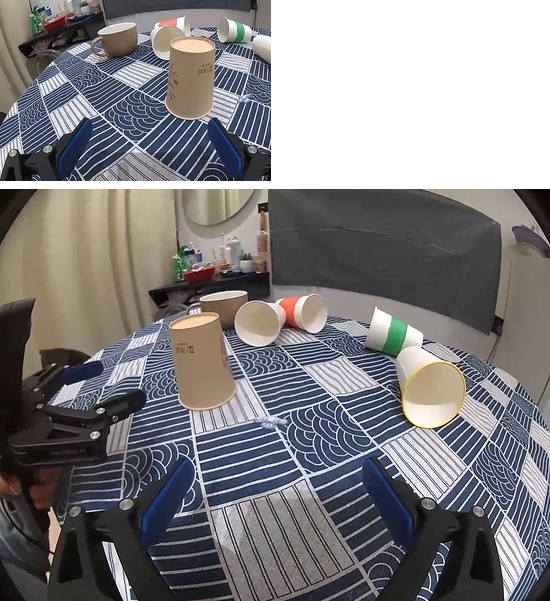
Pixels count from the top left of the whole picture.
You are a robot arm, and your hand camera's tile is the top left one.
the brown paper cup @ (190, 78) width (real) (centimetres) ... 5.5
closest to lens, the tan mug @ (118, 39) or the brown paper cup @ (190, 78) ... brown paper cup
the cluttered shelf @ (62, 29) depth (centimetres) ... 71.9
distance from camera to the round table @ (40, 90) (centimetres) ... 27.1
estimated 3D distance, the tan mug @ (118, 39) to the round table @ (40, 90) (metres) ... 0.227
